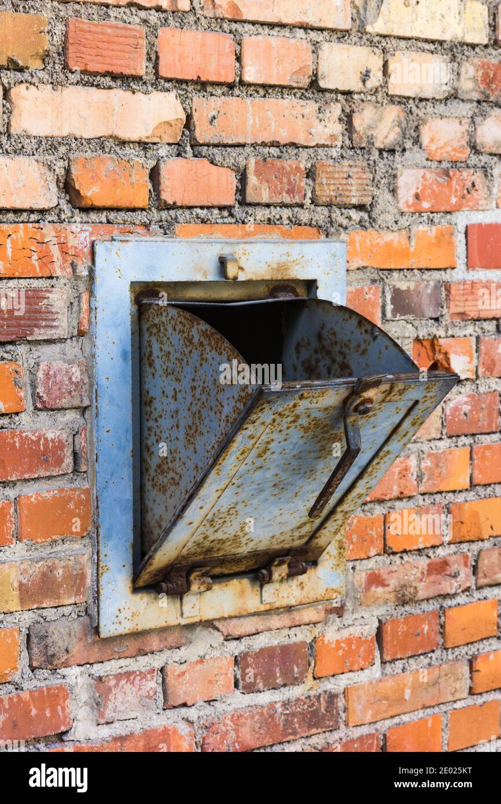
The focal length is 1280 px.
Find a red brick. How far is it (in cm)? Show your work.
Position in the image: (89, 644)
Endpoints: (28, 645), (187, 641)
Apparent size = sqrt((187 - 28)^2 + (645 - 641)^2) = 159 px
Real size ≈ 21.4 cm
Depth = focal length * real size / apparent size = 1280 * 21.4 / 159 = 172.3 cm
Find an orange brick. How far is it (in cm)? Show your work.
Position in the image: (264, 121)
Endpoints: (193, 120), (339, 125)
Apparent size = sqrt((339 - 193)^2 + (125 - 120)^2) = 146 px
Real size ≈ 19.9 cm
Depth = focal length * real size / apparent size = 1280 * 19.9 / 146 = 174.5 cm
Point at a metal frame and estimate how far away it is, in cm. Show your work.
Position in the image: (125, 428)
Endpoints: (166, 624), (192, 241)
Apparent size = sqrt((192 - 166)^2 + (624 - 241)^2) = 384 px
Real size ≈ 51.3 cm
Depth = focal length * real size / apparent size = 1280 * 51.3 / 384 = 171.0 cm
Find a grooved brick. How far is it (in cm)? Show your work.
Position in the image: (96, 114)
Endpoints: (10, 106), (184, 119)
Apparent size = sqrt((184 - 10)^2 + (119 - 106)^2) = 174 px
Real size ≈ 22.3 cm
Depth = focal length * real size / apparent size = 1280 * 22.3 / 174 = 164.0 cm
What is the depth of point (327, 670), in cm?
188.8
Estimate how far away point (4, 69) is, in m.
1.596
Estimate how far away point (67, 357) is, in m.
1.658
